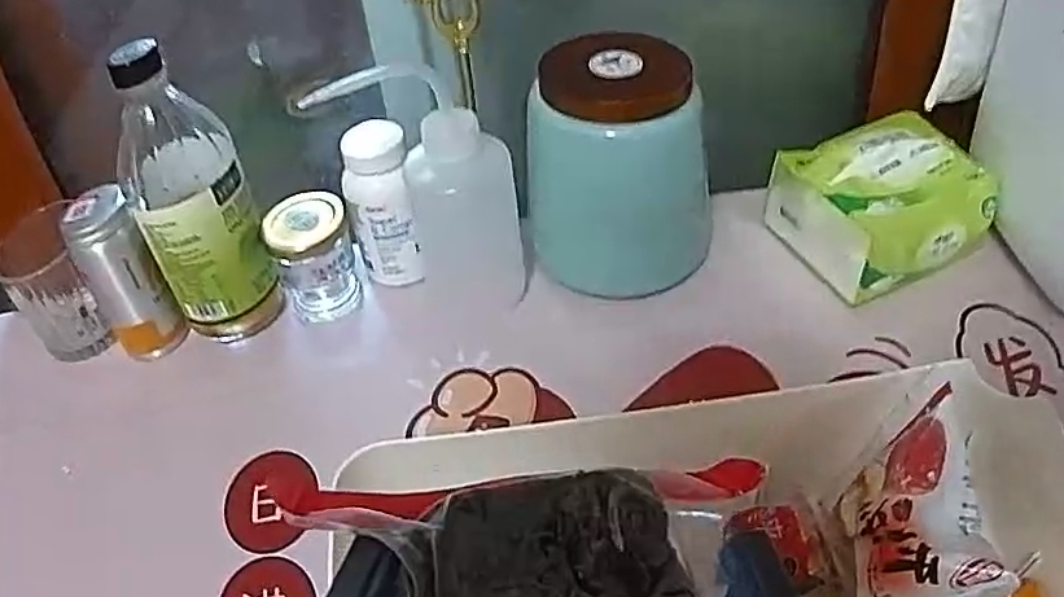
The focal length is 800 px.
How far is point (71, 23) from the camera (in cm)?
41.4
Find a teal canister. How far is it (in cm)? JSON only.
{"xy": [616, 136], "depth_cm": 41.0}
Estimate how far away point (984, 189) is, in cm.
46.1
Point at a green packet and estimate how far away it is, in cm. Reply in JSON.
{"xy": [889, 200], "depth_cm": 44.6}
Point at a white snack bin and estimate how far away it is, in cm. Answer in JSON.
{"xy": [1041, 504], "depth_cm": 31.4}
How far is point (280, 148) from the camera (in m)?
0.51
